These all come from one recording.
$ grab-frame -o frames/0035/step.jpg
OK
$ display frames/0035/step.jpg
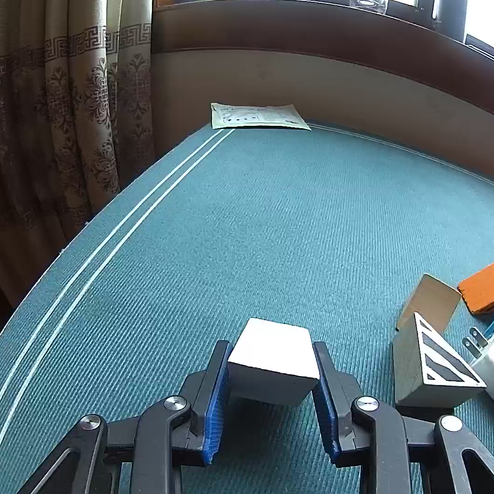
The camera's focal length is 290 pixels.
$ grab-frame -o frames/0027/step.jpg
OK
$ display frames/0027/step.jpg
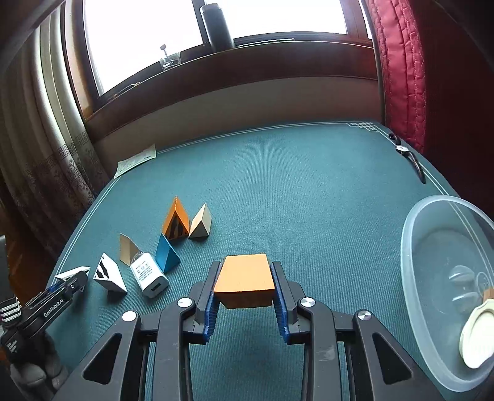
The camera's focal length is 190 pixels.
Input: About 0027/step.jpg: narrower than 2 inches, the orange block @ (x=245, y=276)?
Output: Yes
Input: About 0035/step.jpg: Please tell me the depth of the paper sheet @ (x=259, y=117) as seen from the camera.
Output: Approx. 15.6 inches
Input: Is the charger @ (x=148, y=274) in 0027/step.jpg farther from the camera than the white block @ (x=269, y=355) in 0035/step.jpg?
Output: Yes
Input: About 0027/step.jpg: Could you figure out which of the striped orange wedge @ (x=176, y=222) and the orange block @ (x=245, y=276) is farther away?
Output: The striped orange wedge
